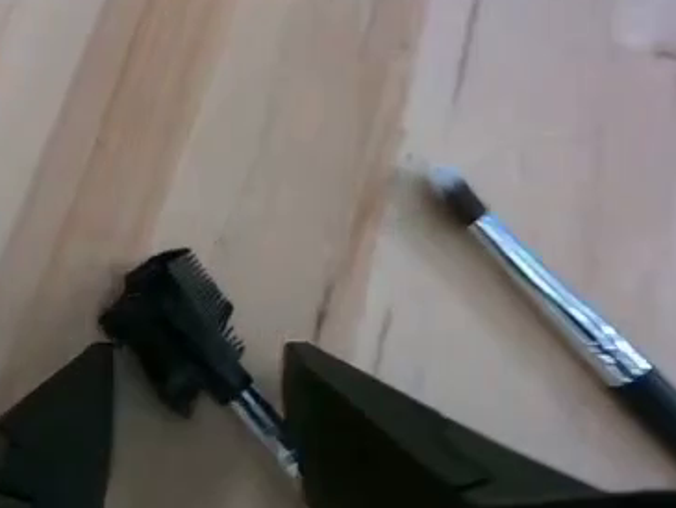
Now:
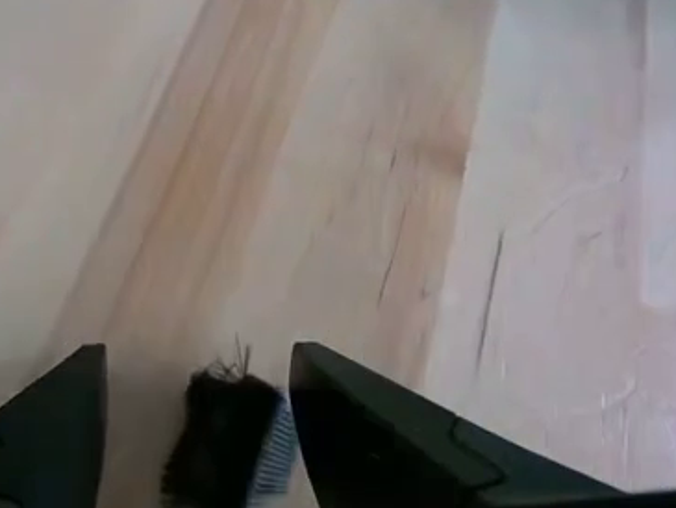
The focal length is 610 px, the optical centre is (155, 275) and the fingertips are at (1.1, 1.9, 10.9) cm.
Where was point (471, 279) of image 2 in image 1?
[449, 27]
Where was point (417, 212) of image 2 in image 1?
out of view
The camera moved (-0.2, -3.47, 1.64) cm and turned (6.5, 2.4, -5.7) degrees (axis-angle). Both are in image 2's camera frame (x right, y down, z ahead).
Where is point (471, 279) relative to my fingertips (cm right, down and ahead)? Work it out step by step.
Match in image 1: (449, 27)
Lens distortion: small
Corrected for the turn = (449, 27) rotated by (-6.5, -2.4, 5.7) degrees = (427, 135)
Shift in y = 135 - 279 = -144 px
Pixels from centre = 135 - 275 = -140 px
Depth = (focal length * move down - pixels from centre * move ahead) / shift = (610 * (-3.47) - (-140) * 1.64) / (-144) = (-2116.7 - (-229.6)) / (-144) = -1887.1 / (-144) = 13.1 cm
Right of the camera = (x - centre x) * depth / focal length = (471 - 155) * 13.1 / 610 = 6.8 cm
Down from the camera = (y - centre y) * depth / focal length = (279 - 275) * 13.1 / 610 = 0.1 cm
From the fingertips = (right, down, depth) - fingertips = (6.8, 0.1, 13.1) - (1.1, 1.9, 10.9) = (5.7, -1.8, 2.2) cm
Would the fingertips close on that exact spot? no
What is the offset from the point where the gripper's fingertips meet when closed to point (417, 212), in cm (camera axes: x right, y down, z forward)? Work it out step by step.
Match in image 1: out of view, so can't triangulate
Depth ≈ 13.8 cm
Right of the camera = (x - centre x) * depth / focal length = (417 - 155) * 13.8 / 610 = 5.9 cm
Down from the camera = (y - centre y) * depth / focal length = (212 - 275) * 13.8 / 610 = -1.4 cm
From the fingertips = (right, down, depth) - fingertips = (5.9, -1.4, 13.8) - (1.1, 1.9, 10.9) = (4.8, -3.3, 2.9) cm
Would the fingertips close on that exact spot? no
